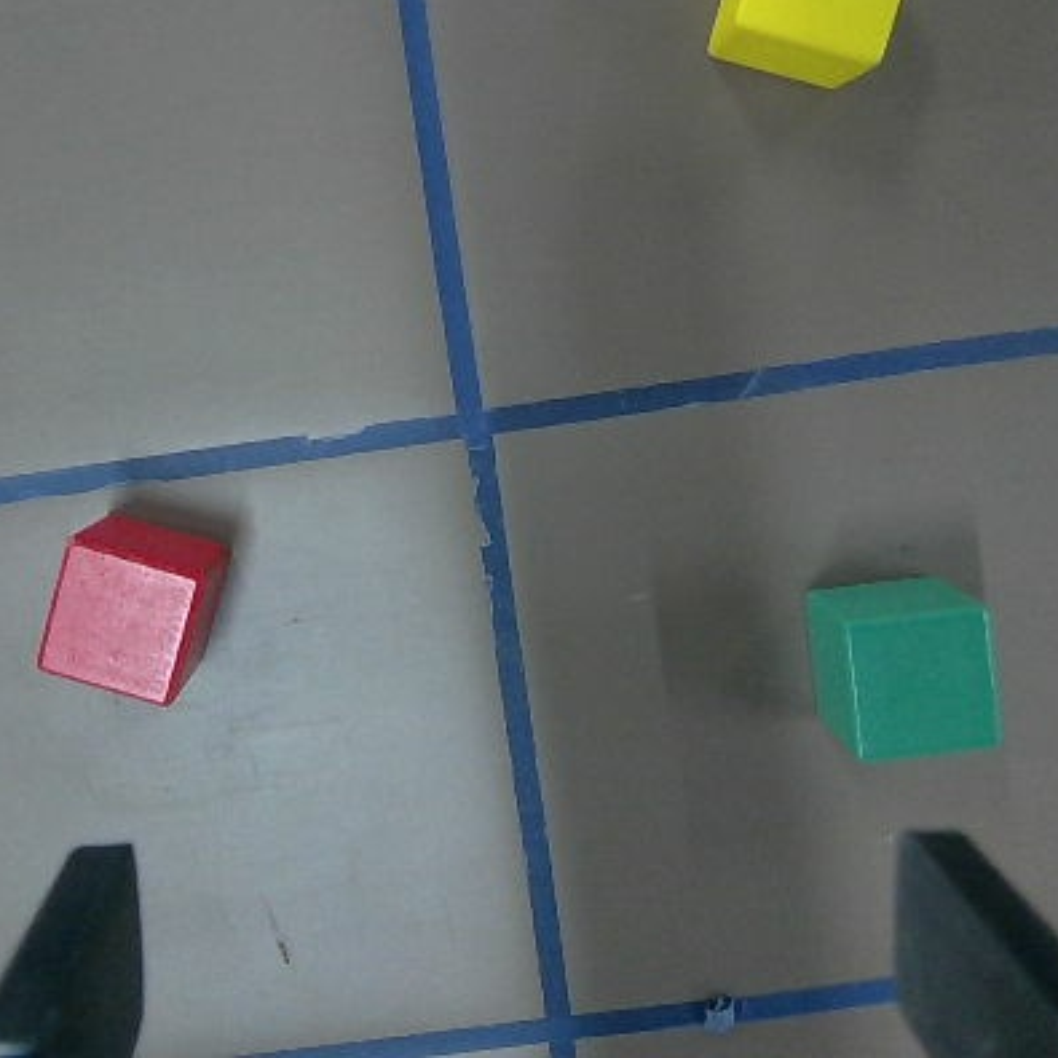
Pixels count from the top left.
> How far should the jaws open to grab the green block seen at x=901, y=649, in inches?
roughly 2.4 inches
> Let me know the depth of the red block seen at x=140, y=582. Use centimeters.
I'd estimate 41.8 centimeters.
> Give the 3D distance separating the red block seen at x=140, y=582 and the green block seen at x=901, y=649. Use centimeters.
approx 25.4 centimeters
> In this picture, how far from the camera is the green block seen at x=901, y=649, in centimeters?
41.0 centimeters or so.
